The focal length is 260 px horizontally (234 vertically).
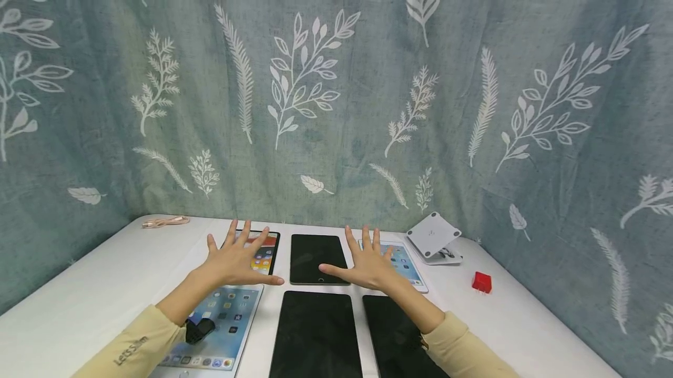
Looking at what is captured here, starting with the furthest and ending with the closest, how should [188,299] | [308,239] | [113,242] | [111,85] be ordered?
[308,239] → [113,242] → [111,85] → [188,299]

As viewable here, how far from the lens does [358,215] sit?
30.96 inches

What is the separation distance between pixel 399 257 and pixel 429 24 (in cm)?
61.5

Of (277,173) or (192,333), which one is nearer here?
(192,333)

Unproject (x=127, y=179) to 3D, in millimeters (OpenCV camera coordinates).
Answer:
(-491, -25, 635)

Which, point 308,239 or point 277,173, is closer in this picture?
point 277,173

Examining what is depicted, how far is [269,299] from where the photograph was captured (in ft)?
1.61

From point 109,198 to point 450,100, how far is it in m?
0.84

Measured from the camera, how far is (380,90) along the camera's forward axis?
62.1 cm

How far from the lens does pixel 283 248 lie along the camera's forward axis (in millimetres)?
656

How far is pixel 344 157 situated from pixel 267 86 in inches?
10.71

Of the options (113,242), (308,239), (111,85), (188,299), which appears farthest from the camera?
(308,239)

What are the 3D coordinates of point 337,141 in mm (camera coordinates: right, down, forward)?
(24, -135, 683)

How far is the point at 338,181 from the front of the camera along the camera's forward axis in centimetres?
73.2

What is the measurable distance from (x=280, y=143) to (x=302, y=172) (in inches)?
4.09

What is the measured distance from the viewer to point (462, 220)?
800mm

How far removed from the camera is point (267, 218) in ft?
2.55

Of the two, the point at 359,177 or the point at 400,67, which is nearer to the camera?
the point at 400,67

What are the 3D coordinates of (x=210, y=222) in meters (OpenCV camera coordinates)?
(-0.329, 0.107, 0.724)

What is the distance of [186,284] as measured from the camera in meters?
0.36

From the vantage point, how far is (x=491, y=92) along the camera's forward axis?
640 millimetres

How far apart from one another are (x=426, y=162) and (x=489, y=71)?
10.99 inches

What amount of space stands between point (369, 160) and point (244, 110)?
1.141 feet
